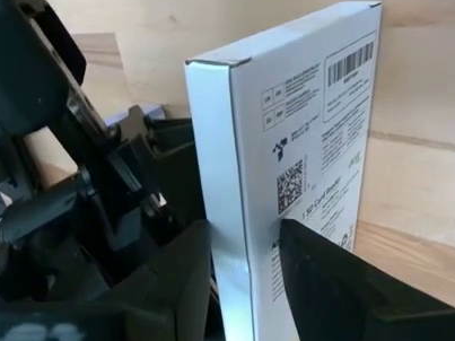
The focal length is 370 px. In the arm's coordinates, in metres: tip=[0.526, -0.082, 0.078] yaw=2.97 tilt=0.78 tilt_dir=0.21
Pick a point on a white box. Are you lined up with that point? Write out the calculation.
White box: at (297, 169)
Spot straight below the gripper: (330, 166)
Error right in the image ≈ 0.003 m
Error up in the image ≈ 0.017 m
Image right, in the arm's axes = (cos(yaw), sin(yaw)) = (cos(2.97), sin(2.97)) = (-0.985, 0.171)
Image up, in the arm's axes = (-sin(yaw), cos(yaw)) = (-0.171, -0.985)
Move = error right × image right + error up × image up = 0.003 × (-0.985, 0.171) + 0.017 × (-0.171, -0.985) = (-0.006, -0.016) m
Goal = tip + move = (0.526, -0.082) + (-0.006, -0.016) = (0.520, -0.098) m
Distance to move = √((-0.006)² + (-0.016)²) = 0.017 m
Lined up (within 0.02 m)? 0.017 < 0.02, so yes
